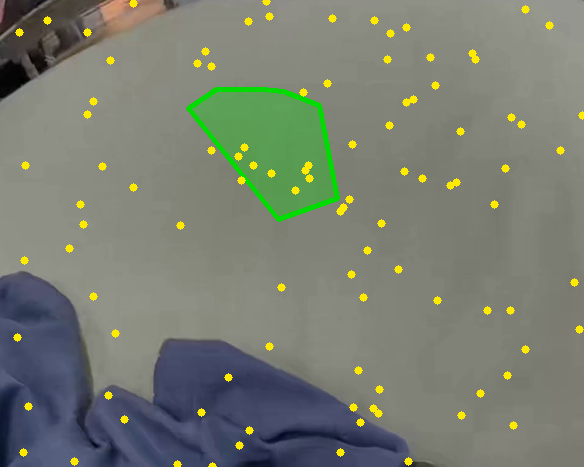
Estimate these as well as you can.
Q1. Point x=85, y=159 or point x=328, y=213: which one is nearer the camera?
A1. point x=328, y=213

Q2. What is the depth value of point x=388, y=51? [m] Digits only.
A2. 0.276

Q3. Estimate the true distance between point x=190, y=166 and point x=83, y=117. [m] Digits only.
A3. 0.208

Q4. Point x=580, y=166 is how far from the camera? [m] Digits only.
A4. 0.188

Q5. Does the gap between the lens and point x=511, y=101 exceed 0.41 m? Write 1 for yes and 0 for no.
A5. 0

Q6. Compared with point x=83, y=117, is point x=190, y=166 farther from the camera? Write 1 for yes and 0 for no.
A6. 0

